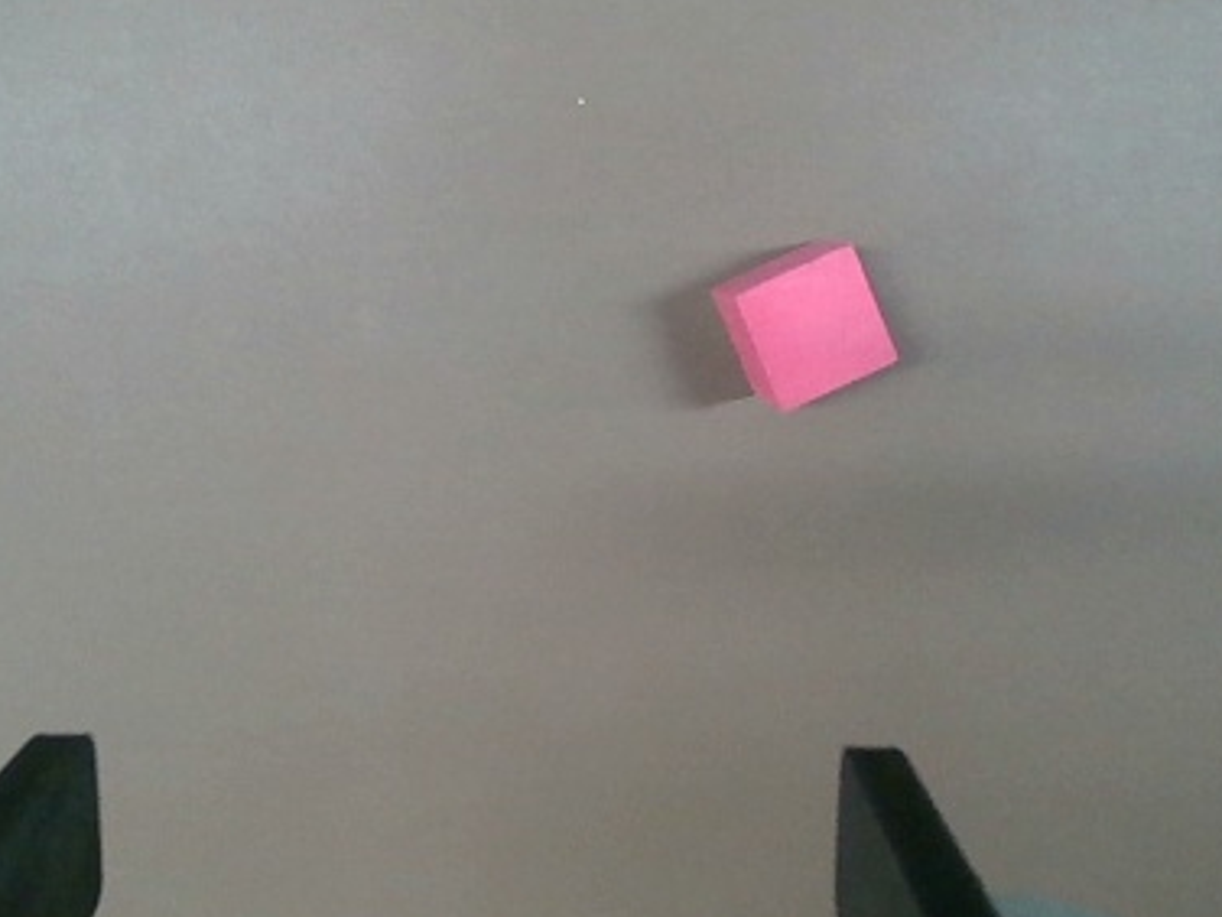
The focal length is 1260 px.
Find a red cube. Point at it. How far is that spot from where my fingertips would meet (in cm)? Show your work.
Where the fingertips would meet: at (470, 819), depth ≈ 16.4 cm
Red cube: at (807, 326), depth ≈ 57.7 cm
Ahead = object depth - fingertip depth = 57.7 - 16.4 = 41.3 cm
Right of the fingertips ≈ 12.8 cm
Down from the fingertips ≈ -6.9 cm
Straight-line distance = √(ahead² + right² + down²) = √(41.3² + 12.8² + (-6.9)²) = 43.8 cm
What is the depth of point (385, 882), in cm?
65.7
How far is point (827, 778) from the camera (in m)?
0.661
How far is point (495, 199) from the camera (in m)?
0.624
